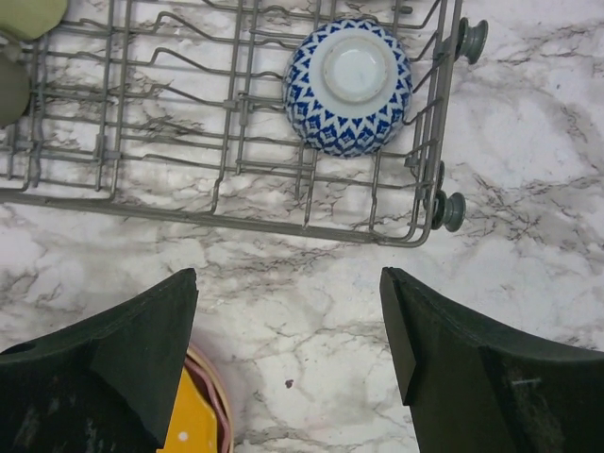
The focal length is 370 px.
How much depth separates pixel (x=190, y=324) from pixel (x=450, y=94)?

From the viewpoint, pixel (x=450, y=94) is farther than pixel (x=190, y=324) by approximately 0.206 m.

